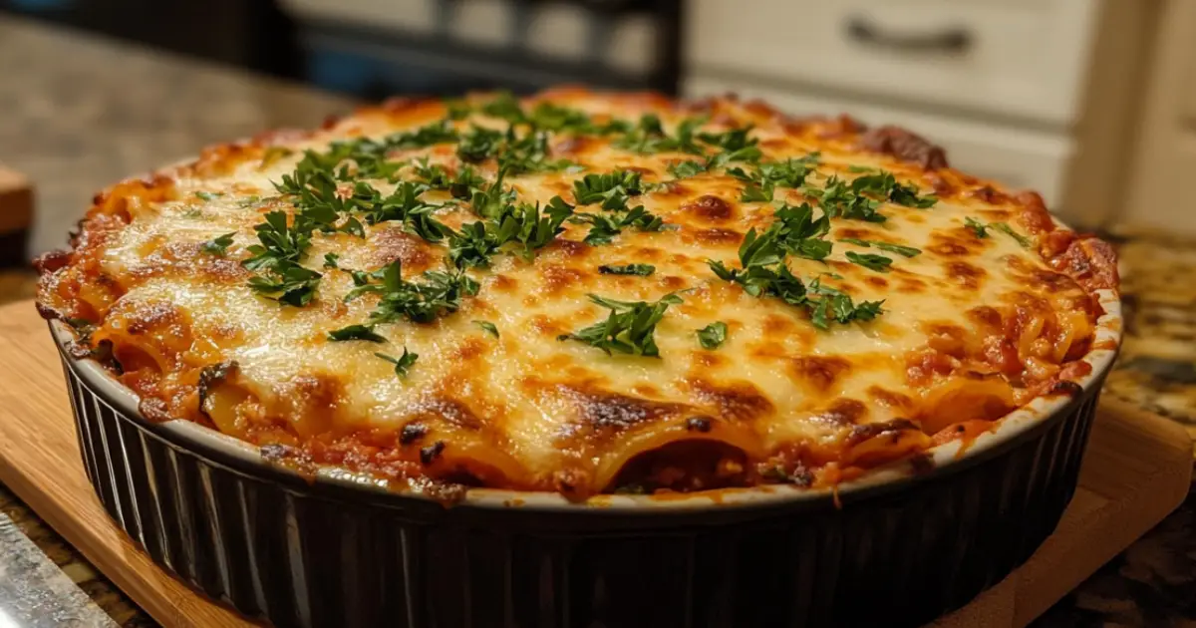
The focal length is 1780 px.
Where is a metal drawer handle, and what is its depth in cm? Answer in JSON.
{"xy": [909, 40], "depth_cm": 142.6}
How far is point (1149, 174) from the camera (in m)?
1.465
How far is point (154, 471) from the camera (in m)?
0.649
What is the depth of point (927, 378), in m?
0.652
